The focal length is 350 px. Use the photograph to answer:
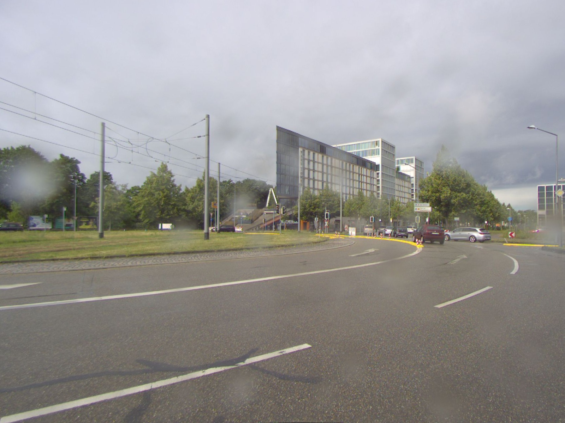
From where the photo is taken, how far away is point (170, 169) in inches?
2871

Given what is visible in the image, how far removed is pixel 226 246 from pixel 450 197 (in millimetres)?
48238

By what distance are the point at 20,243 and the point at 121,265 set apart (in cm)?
1171

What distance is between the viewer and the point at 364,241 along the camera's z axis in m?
38.1

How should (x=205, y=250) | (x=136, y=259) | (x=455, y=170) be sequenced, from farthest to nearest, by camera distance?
1. (x=455, y=170)
2. (x=205, y=250)
3. (x=136, y=259)

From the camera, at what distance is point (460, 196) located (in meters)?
54.4

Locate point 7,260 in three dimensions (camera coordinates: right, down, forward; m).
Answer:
(-8.32, 1.44, 11.20)

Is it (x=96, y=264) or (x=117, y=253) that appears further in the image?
(x=117, y=253)

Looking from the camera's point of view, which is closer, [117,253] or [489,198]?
[117,253]

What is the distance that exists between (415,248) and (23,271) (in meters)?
20.3

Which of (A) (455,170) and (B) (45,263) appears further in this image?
(A) (455,170)

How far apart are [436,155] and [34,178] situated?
270 ft

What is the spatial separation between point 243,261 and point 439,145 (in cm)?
5724

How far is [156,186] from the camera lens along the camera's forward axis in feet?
227

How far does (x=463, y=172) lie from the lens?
57.0 meters

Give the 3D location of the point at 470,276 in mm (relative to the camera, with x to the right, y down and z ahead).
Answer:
(5067, 1687, 8982)

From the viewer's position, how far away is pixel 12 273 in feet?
30.2

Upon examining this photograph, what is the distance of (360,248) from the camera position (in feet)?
116

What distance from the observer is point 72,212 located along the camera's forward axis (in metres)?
78.2

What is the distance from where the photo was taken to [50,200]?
7244 cm

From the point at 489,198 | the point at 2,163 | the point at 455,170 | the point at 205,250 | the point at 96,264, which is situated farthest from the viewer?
the point at 2,163

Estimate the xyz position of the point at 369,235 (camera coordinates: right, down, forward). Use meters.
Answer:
(9.80, 2.61, 38.08)

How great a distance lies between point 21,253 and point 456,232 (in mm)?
33179
